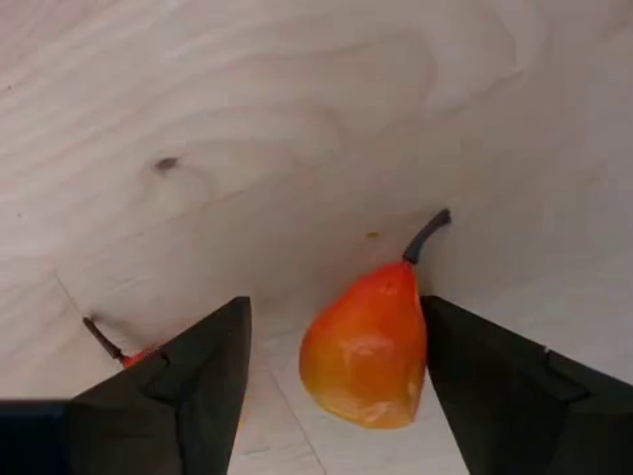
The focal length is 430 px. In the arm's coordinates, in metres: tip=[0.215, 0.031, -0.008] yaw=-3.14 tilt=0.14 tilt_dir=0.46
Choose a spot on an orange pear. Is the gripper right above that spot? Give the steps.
Orange pear: pixel (368, 346)
Spot straight below the gripper: (334, 311)
Gap right in the image ~ 0.007 m
Gap up in the image ~ 0.005 m (measured in the arm's xy plane; from this camera angle, the point appears below the landing spot)
Image right, in the arm's axes = (cos(yaw), sin(yaw)) = (cos(-3.14), sin(-3.14)) = (-1.000, -0.002)
Image up, in the arm's axes = (-sin(yaw), cos(yaw)) = (0.002, -1.000)
Move = gap right * image right + gap up * image up = 0.007 * (-1.000, -0.002) + 0.005 * (0.002, -1.000) = (-0.007, -0.005) m
New position = tip + move = (0.215, 0.031) + (-0.007, -0.005) = (0.208, 0.026) m
Length of the move = sqrt((-0.007)**2 + (-0.005)**2) = 0.009 m
Lined up (within 0.02 m)? 0.009 < 0.02, so yes
